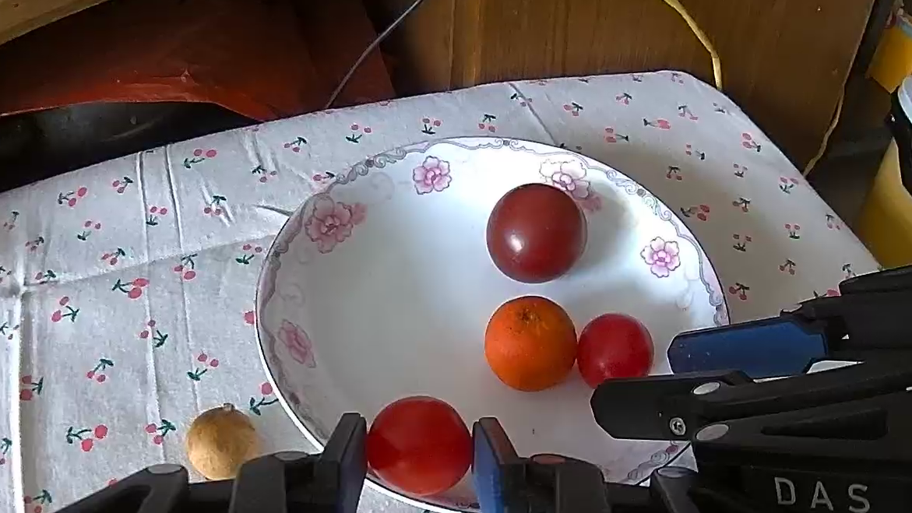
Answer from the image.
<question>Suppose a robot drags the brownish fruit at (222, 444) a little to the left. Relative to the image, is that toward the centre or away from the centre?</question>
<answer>away from the centre</answer>
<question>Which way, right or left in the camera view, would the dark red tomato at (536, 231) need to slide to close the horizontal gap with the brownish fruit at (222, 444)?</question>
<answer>left</answer>
